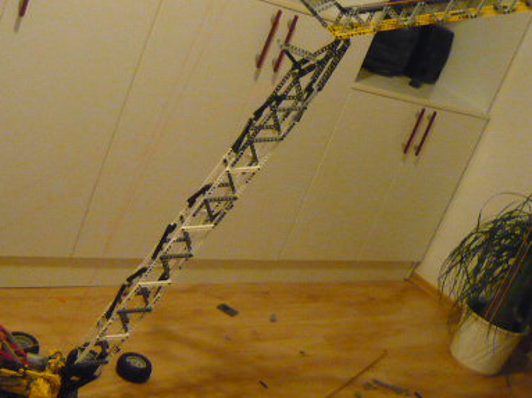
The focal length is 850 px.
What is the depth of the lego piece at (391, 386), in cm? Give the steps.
Opposite edges: (372, 382), (411, 393)
True size: about 13.6 cm
Size in pixels = sqrt((411 - 372)^2 + (393 - 382)^2) = 41 px
Depth = focal length * true size / size in pixels = 850 * 13.6 / 41 = 282.0 cm
